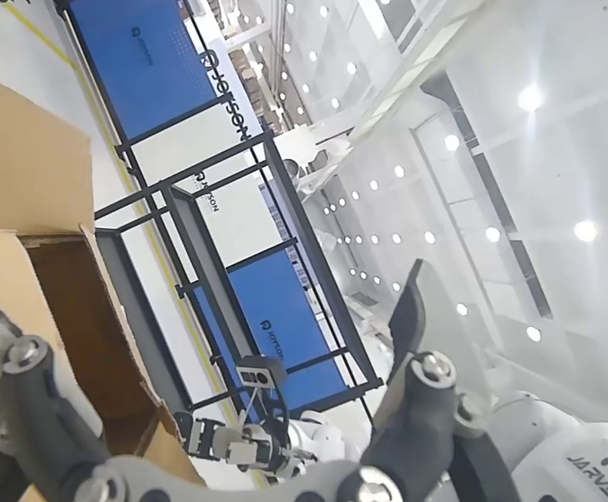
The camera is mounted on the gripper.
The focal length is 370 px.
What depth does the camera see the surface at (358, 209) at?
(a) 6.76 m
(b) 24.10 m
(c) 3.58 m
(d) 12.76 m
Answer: a
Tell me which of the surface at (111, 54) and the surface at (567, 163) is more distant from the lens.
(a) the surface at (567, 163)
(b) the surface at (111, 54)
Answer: a
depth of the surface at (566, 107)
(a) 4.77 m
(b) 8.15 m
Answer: a
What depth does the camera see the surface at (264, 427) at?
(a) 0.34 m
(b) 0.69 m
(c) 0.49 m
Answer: c
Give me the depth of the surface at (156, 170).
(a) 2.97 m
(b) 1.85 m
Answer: a
